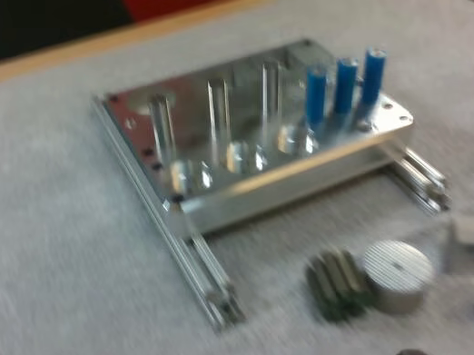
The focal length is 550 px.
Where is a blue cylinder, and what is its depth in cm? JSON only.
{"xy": [376, 55], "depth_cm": 47.6}
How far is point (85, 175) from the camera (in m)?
0.539
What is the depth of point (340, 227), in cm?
47.6
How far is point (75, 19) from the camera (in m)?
1.016
